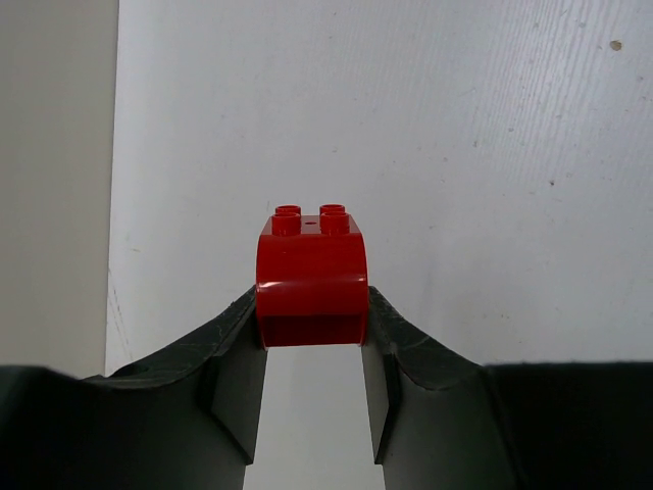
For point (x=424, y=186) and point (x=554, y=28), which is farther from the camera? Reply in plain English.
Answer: My answer is point (x=424, y=186).
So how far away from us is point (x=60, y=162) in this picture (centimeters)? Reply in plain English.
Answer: 44.2 cm or so.
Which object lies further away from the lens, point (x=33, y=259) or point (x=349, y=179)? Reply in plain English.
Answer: Point (x=33, y=259) lies farther out.
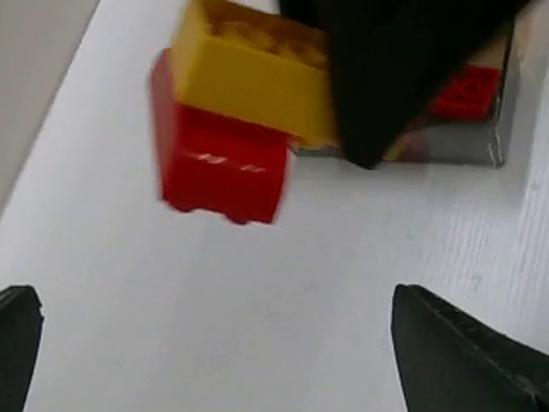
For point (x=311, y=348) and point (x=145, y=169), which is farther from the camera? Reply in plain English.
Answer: My answer is point (x=145, y=169).
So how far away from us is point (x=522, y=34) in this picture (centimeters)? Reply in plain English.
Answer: 46.0 cm or so.
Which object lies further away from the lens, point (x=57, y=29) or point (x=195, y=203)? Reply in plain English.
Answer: Point (x=57, y=29) lies farther out.
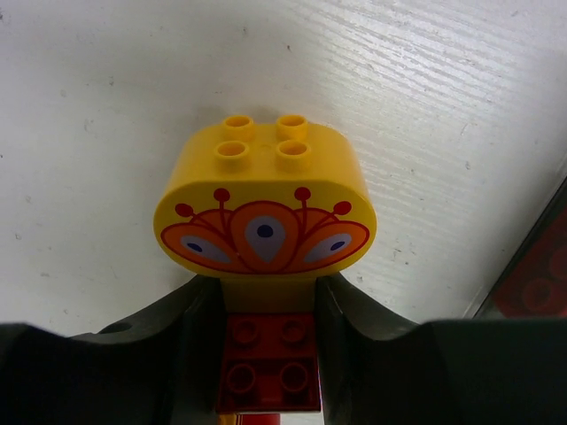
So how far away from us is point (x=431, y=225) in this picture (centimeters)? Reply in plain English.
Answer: 14.5 cm or so.
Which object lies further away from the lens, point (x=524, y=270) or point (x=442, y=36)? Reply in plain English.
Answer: Point (x=524, y=270) lies farther out.
